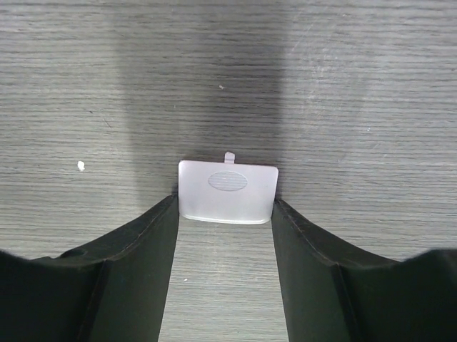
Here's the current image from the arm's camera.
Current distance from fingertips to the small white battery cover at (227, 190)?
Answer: 1.2 centimeters
